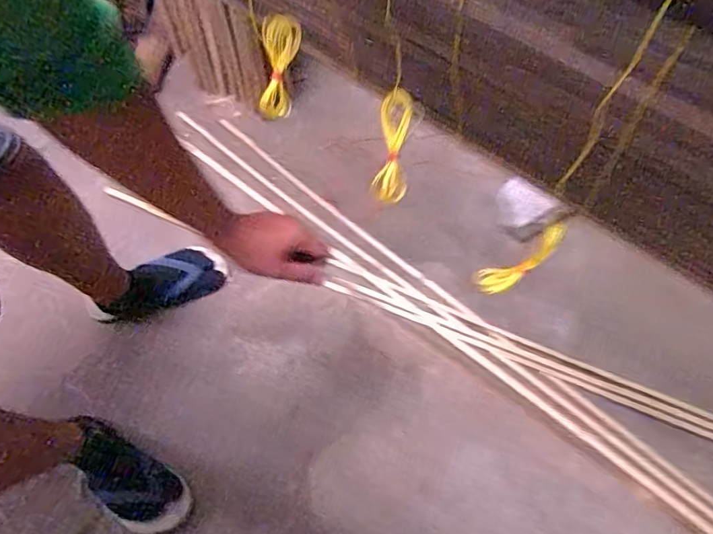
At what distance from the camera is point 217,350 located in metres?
1.062

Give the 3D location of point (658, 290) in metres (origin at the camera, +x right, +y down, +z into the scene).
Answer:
(0.574, 0.044, 0.981)

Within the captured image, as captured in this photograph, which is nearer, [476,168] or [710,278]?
[710,278]

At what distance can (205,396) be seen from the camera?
1.035m

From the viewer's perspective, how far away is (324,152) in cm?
121.2

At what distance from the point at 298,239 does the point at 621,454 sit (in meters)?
0.699

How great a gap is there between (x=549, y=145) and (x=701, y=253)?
0.524 ft

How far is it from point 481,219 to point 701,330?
46.0 cm

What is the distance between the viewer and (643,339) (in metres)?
0.982

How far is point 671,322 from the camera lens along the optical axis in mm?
965

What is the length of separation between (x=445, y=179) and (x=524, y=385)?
460mm

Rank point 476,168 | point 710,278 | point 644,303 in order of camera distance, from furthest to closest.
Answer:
1. point 476,168
2. point 644,303
3. point 710,278

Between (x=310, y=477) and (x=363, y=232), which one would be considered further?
(x=363, y=232)

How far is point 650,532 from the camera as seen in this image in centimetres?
85.5

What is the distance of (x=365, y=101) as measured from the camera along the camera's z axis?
1162mm

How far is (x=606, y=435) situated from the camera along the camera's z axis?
92.3 cm

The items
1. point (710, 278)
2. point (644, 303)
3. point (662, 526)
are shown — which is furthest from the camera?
point (644, 303)

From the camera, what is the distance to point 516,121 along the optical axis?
0.483 metres

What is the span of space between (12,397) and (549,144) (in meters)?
1.006

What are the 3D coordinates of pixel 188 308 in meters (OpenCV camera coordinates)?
(-0.331, 0.082, 1.084)

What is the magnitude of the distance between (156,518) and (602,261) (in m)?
0.947

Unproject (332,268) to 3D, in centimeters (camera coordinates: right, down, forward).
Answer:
(-4.6, 0.2, 107.1)

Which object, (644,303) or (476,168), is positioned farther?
(476,168)
